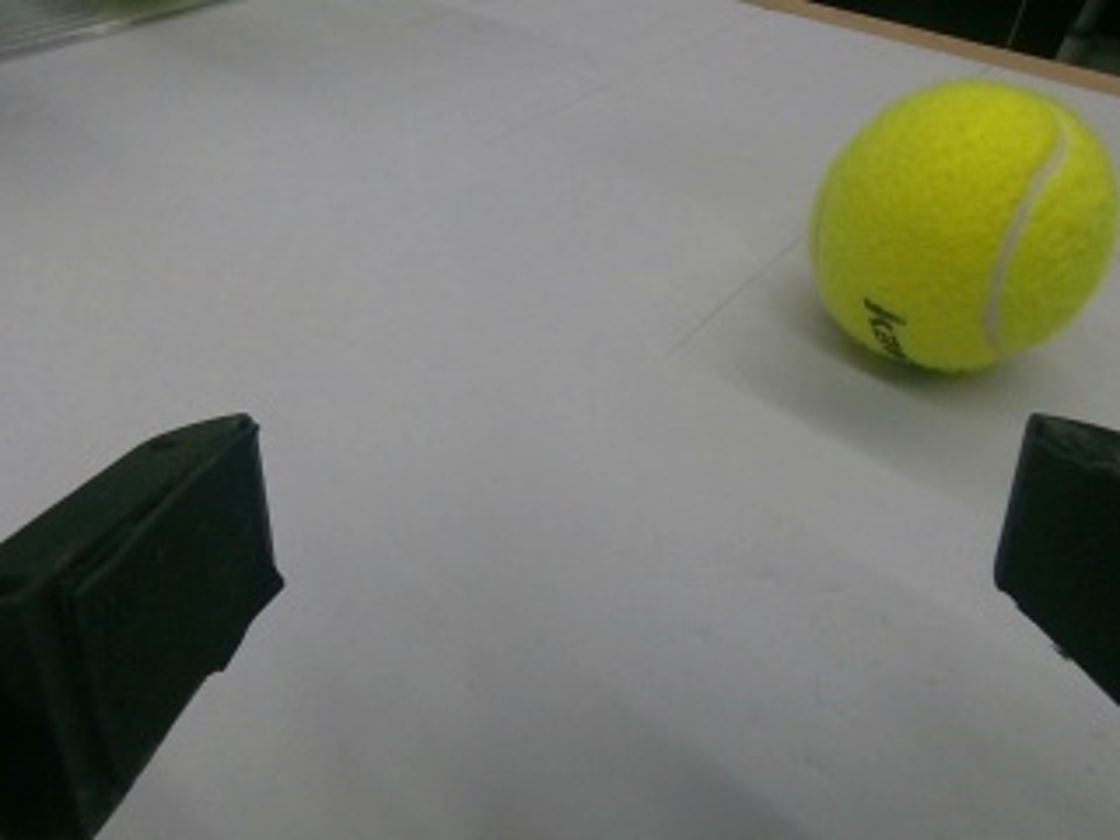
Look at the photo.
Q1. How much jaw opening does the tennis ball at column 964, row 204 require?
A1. about 61 mm

